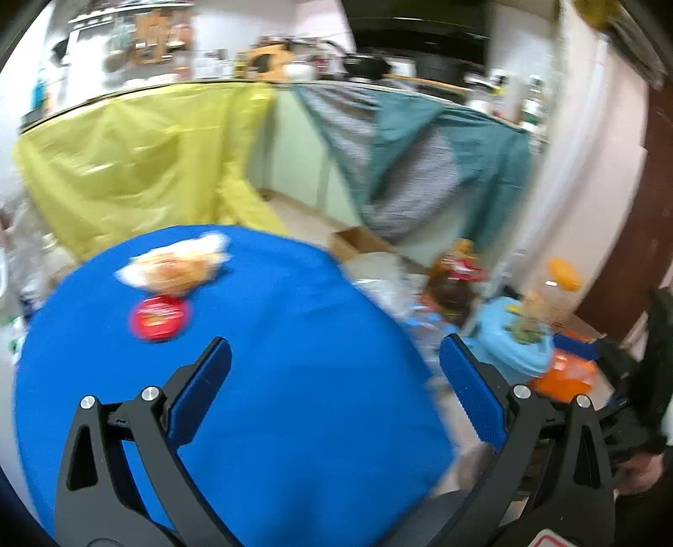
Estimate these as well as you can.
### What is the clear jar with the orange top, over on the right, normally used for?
It is normally used for storing food or other small items.

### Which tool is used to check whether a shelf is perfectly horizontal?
A spirit level

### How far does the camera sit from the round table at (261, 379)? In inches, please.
~8.9 in

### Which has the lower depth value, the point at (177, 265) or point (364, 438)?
Point (364, 438)

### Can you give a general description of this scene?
A gripper with two dark jaws and blue pads reaches into a cluttered room. Between the jaws is a rounded surface with a blue covering, holding a round red object and a clear packet. Behind it are counters draped with yellow and teal coverings, with bottles, a box and other household items around them.

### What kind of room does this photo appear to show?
A home kitchen

